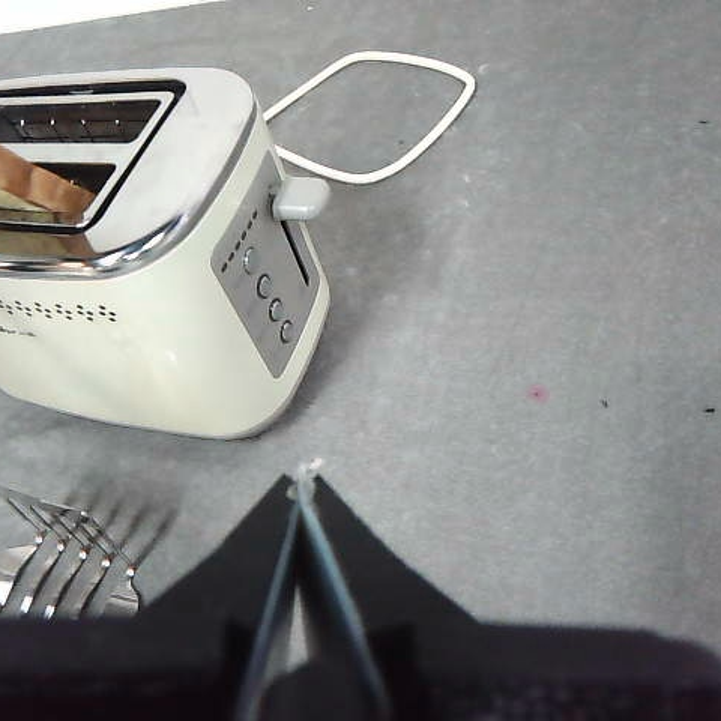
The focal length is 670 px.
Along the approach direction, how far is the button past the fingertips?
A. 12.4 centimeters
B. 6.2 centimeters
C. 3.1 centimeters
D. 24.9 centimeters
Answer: D.
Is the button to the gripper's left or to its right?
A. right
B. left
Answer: B.
